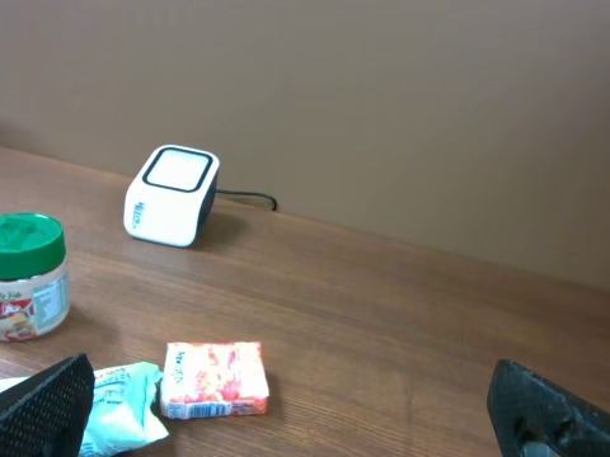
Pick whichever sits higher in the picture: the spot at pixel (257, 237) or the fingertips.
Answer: the spot at pixel (257, 237)
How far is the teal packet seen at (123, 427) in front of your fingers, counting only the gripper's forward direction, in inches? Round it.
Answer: about 4 inches
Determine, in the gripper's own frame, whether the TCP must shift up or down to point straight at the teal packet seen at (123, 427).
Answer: down
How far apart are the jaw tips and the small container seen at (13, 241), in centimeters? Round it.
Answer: about 29 centimeters
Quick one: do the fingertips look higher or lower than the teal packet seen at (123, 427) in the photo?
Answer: higher
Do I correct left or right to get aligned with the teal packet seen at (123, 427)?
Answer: left
